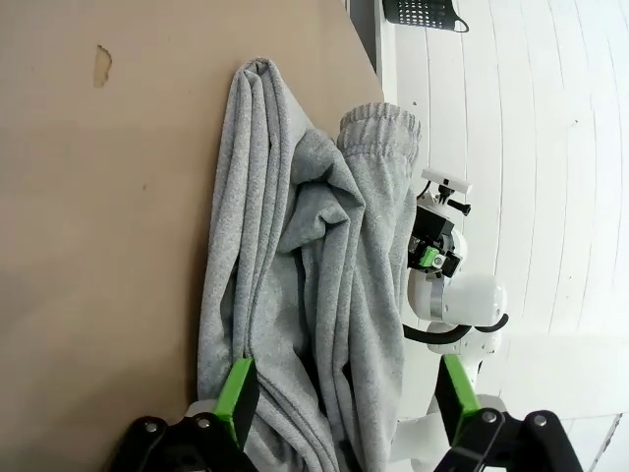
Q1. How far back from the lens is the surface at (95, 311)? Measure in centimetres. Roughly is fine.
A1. 8 cm

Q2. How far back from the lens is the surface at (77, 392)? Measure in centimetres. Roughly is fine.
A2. 7 cm

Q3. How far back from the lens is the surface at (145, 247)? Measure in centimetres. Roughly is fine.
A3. 10 cm

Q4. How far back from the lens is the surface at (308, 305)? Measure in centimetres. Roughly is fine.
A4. 17 cm

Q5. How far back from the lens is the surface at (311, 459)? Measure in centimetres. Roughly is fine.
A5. 13 cm

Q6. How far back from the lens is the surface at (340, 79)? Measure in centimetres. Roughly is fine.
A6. 36 cm

